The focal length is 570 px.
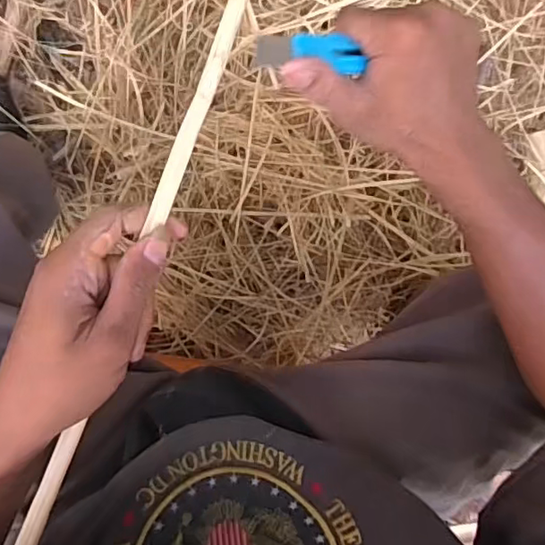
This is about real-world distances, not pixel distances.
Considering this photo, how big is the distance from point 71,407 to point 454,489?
339 mm

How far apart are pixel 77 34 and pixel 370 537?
2.374 ft

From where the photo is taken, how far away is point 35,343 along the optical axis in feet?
0.880

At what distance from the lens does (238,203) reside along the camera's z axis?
71.4 cm

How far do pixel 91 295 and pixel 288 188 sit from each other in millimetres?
472

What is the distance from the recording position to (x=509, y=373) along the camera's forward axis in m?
0.450

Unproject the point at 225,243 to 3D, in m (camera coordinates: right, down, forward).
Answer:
(-0.063, -0.040, 0.726)

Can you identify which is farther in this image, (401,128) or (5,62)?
(5,62)

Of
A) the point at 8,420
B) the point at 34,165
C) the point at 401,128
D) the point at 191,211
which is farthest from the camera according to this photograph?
the point at 191,211

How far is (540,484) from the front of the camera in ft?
1.255

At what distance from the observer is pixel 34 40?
76.8cm

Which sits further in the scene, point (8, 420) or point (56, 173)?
point (56, 173)

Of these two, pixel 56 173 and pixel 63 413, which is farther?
pixel 56 173

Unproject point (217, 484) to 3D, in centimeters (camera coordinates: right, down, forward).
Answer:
(-4.5, 16.5, 46.5)

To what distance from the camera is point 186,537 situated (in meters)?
0.444

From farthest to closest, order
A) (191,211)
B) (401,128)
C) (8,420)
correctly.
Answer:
(191,211), (401,128), (8,420)

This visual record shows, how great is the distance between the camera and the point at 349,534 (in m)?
0.431

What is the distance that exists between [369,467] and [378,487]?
23 millimetres

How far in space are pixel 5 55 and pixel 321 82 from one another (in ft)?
2.164

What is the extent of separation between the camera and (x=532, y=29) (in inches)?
27.76

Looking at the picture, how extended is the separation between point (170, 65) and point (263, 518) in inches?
23.50

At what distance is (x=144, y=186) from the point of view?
2.398 feet

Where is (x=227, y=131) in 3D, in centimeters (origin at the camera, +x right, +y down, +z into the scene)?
(-6.3, -19.5, 75.6)
